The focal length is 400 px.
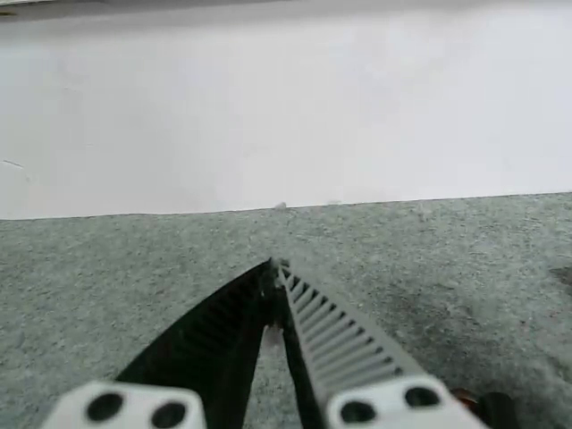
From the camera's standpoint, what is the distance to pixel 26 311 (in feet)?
1.078

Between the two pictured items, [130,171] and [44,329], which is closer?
[44,329]

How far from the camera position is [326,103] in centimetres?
41.4

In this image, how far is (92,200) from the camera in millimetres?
466

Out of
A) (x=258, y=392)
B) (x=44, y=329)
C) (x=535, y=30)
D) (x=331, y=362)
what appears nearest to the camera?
(x=331, y=362)

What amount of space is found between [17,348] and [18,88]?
0.263 m

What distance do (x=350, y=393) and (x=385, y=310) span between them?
0.239 metres

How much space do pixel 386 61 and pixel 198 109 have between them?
0.193 metres

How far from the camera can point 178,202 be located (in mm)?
467

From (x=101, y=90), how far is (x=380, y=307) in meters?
0.339

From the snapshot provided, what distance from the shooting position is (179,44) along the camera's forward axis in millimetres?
387

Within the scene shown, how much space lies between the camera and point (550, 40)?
386 mm

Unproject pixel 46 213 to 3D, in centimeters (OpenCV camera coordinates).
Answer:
(-27.8, -0.5, 47.2)

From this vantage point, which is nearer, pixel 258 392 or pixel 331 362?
pixel 331 362

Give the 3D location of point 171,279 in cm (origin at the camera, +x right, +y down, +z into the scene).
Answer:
(-10.0, 5.5, 35.6)

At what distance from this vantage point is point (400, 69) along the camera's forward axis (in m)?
0.398

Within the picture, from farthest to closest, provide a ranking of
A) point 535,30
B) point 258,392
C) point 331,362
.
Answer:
point 535,30, point 258,392, point 331,362

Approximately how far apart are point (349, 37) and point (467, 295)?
0.254 m

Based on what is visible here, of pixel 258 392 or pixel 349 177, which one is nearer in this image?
pixel 258 392

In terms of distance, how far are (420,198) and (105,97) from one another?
0.357m

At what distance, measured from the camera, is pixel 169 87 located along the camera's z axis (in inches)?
15.98

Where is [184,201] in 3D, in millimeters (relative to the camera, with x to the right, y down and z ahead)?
(-116, -18, 466)

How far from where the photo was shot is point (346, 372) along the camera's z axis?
0.291 feet
